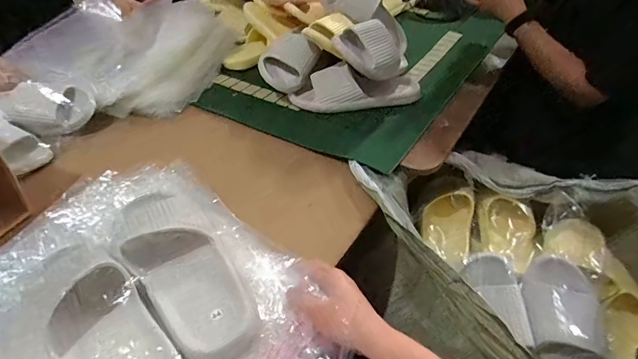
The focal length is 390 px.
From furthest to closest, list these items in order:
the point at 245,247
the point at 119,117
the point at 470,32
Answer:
the point at 470,32 > the point at 119,117 > the point at 245,247

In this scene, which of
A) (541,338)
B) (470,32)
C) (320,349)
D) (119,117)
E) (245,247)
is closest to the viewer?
(320,349)

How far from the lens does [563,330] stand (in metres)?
0.577

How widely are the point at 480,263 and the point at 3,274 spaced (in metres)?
0.674

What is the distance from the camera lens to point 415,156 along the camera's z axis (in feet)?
2.357

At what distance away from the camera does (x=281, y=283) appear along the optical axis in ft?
1.559

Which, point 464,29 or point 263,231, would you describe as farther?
point 464,29

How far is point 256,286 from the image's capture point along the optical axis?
1.551 feet

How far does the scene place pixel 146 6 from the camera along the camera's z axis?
0.992 meters

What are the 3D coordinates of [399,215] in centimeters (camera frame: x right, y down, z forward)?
(12.1, 5.4, 58.7)

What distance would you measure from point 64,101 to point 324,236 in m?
0.587

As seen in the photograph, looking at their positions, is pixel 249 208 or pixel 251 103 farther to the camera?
pixel 251 103

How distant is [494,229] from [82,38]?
3.355ft

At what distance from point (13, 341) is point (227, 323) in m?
0.228

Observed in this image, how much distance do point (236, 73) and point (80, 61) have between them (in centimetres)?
33.4

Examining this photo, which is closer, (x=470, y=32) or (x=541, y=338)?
(x=541, y=338)

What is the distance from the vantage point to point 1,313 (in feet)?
1.461

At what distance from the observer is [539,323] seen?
0.590 m

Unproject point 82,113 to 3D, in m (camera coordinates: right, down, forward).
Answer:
(-0.464, -0.129, 0.766)

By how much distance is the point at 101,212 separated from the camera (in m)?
0.569

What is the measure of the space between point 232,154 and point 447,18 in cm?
91.3

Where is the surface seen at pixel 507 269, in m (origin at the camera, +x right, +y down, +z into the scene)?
(0.310, 0.147, 0.644)

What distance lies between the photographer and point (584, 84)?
100.8cm
